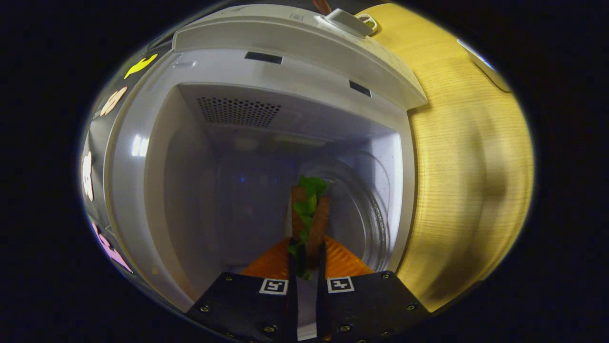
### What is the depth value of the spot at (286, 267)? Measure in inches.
about 3.0 inches

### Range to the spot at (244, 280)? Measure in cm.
about 5.6 centimetres

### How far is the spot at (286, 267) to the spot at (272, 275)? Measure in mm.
about 12 millimetres

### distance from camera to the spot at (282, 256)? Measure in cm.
about 9.3 centimetres

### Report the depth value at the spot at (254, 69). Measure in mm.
about 62 millimetres

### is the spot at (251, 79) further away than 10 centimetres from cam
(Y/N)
N

